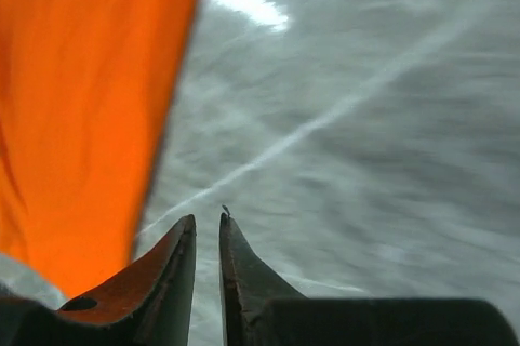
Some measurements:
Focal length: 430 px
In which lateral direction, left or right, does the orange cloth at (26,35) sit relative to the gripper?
Left
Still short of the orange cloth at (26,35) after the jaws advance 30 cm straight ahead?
No
